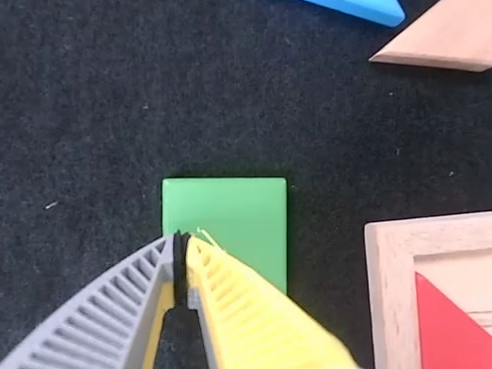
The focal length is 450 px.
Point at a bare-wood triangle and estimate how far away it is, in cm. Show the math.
Position in the image: (455, 35)
Edge pixels: (436, 3), (489, 67)
Span in the image = √((489 − 436)² + (67 − 3)²) = 83 px
Real span ≈ 2.4 cm
Distance from the camera = focal length × real span / span in the image = 450 × 2.4 / 83 = 13.0 cm
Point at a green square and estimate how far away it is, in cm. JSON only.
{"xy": [240, 211], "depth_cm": 12.7}
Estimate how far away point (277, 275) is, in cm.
12.9
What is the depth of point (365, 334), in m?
0.14
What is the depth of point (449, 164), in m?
0.14
